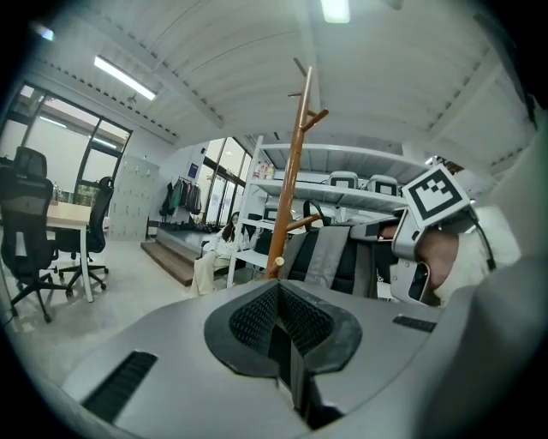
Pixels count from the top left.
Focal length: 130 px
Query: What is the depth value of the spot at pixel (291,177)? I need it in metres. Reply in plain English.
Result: The range from the camera to the spot at pixel (291,177) is 0.30 m.
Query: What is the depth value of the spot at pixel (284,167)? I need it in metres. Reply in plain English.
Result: The range from the camera to the spot at pixel (284,167) is 1.78 m.
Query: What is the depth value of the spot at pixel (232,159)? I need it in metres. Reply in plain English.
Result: The range from the camera to the spot at pixel (232,159) is 5.91 m.
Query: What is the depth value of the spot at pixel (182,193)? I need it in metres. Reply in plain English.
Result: The range from the camera to the spot at pixel (182,193) is 3.37 m.
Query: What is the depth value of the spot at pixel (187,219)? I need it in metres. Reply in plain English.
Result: The range from the camera to the spot at pixel (187,219) is 3.92 m.
